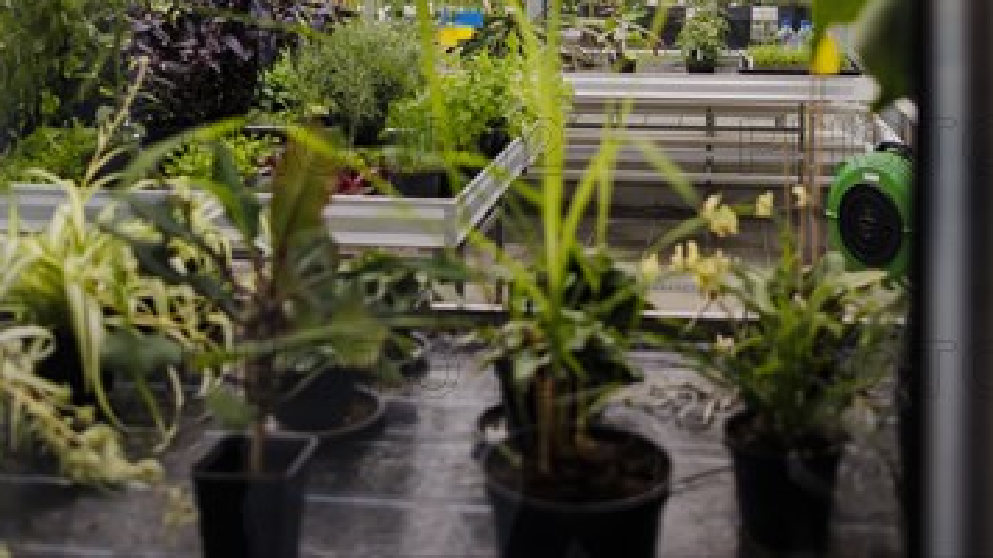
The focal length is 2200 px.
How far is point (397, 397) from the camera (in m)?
2.969
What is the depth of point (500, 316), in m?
2.939
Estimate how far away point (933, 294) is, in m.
2.524
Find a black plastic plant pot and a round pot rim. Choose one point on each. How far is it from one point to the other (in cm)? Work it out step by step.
Black plastic plant pot: at (785, 495), depth ~ 282.2 cm
Round pot rim: at (581, 503), depth ~ 277.5 cm
Offset across the image ~ 26.4 cm
Depth offset = 282.2 - 277.5 = 4.7 cm
Straight-line distance = sqrt(offset across the image**2 + depth offset**2) = sqrt(26.4**2 + 4.7**2) = 26.8 cm
